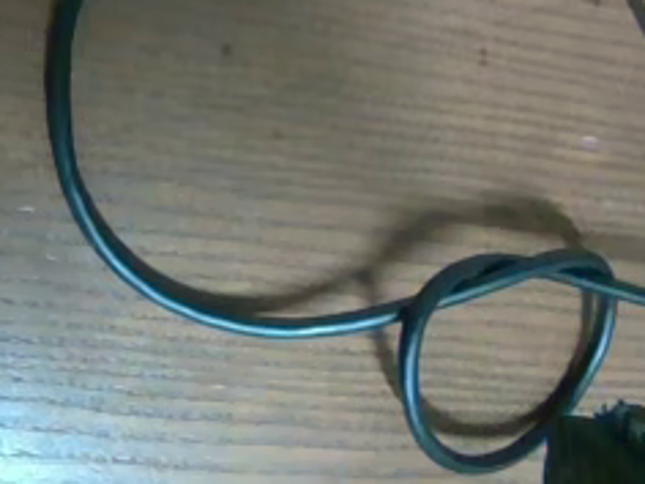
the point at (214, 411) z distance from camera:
201 mm.
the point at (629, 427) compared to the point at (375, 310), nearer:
The point at (629, 427).
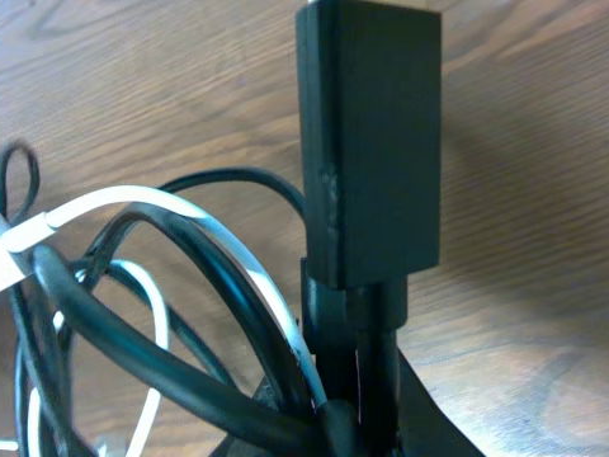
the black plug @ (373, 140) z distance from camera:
62 mm.
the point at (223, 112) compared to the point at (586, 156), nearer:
The point at (586, 156).
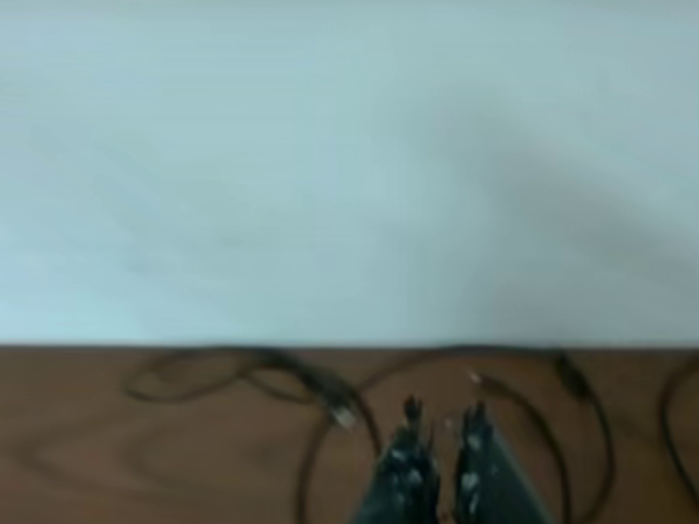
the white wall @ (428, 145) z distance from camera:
460 mm.
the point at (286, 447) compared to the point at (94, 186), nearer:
The point at (94, 186).
